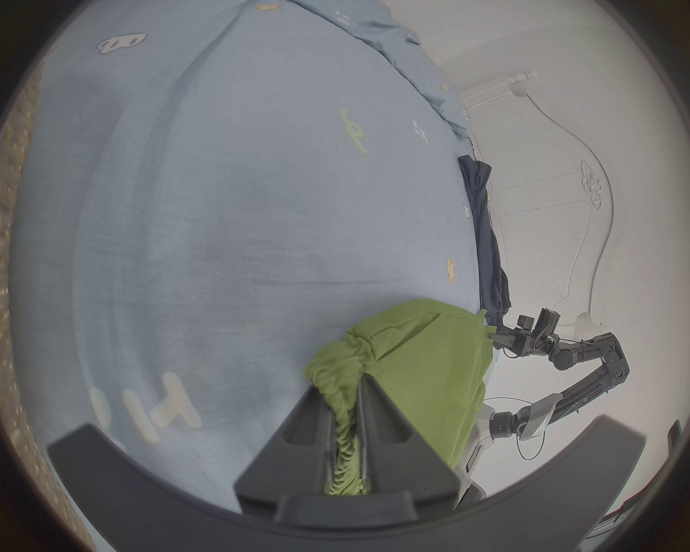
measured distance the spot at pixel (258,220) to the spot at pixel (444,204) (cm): 29.1
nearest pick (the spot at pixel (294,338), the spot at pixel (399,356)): spot at pixel (294,338)
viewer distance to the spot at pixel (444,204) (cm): 27.2
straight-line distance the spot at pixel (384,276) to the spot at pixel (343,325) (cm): 5.5
